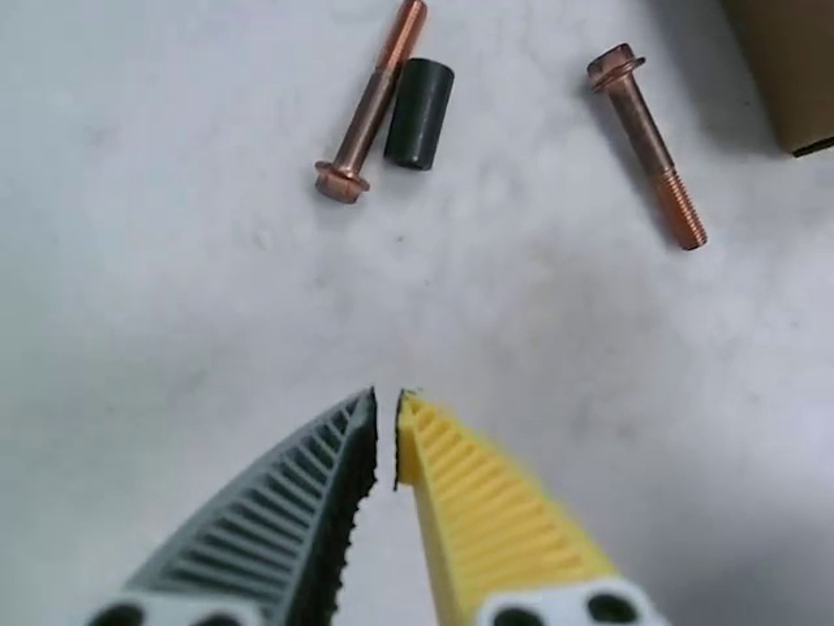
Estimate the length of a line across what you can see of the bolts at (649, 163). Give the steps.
Actual size ≈ 7.3 cm
Endpoints: (610, 49), (677, 244)
Size in pixels = √((677 − 610)² + (244 − 49)²) = 206 px
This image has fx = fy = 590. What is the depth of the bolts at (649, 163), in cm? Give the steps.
Distance = focal length × actual size / size in pixels = 590 × 7.3 / 206 = 20.9 cm
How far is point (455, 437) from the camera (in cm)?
11.5
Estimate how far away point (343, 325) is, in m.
0.226
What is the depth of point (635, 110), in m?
0.206
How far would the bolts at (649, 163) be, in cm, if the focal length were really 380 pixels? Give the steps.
Distance = focal length × actual size / size in pixels = 380 × 7.3 / 206 = 13.5 cm
